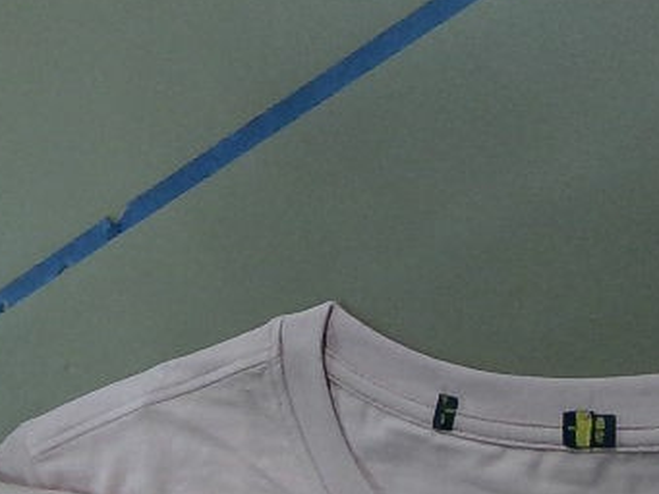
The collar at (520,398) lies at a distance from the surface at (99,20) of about 23.7 centimetres.
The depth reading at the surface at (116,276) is 37.5 centimetres.
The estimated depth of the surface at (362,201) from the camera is 33.1 centimetres.
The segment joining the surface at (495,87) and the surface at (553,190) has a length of 4.3 centimetres.
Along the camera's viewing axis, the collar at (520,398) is 29.7 centimetres out.
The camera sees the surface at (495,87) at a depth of 31.4 centimetres.
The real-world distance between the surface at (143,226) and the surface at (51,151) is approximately 5.9 centimetres.
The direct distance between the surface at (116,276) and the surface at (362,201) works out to 11.2 centimetres.
